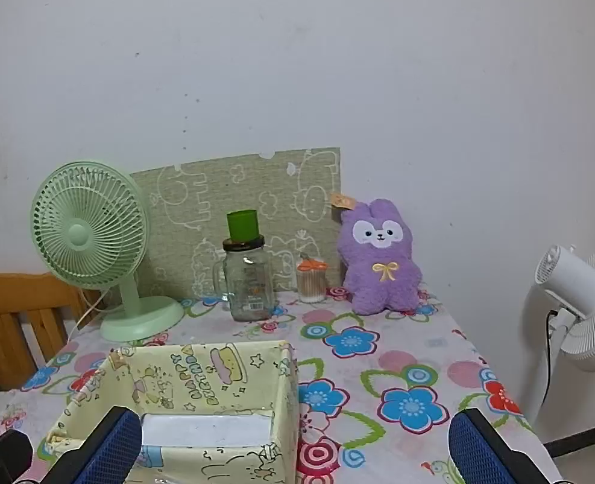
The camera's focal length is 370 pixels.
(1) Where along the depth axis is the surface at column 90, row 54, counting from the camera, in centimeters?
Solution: 64.4
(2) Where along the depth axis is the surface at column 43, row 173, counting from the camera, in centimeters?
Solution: 70.1
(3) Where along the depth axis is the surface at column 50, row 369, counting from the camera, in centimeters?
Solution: 50.4
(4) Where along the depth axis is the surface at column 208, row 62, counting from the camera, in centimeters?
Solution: 66.1
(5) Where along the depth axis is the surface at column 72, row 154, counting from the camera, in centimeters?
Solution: 69.4
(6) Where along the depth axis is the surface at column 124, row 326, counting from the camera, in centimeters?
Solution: 61.2
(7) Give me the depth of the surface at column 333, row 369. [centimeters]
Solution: 45.9
